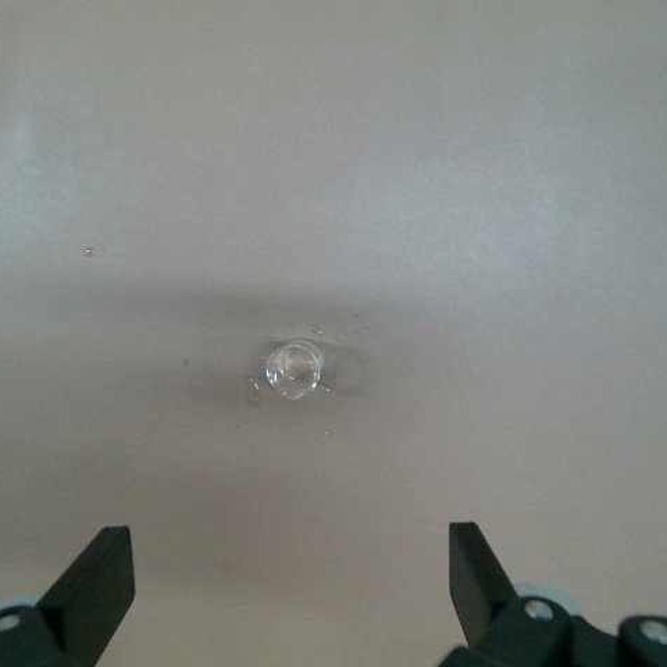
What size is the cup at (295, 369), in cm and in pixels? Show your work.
True size: about 5.9 cm
Endpoints: (271, 384), (319, 355)
Size in the image = sqrt((319 - 271)^2 + (384 - 355)^2) = 56 px
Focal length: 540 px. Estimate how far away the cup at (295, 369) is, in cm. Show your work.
Depth = focal length * true size / size in the image = 540 * 5.9 / 56 = 56.9 cm
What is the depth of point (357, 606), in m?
0.598
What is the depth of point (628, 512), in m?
0.558
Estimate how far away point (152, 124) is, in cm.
54.3
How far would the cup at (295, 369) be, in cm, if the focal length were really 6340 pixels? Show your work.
Depth = focal length * true size / size in the image = 6340 * 5.9 / 56 = 668.0 cm
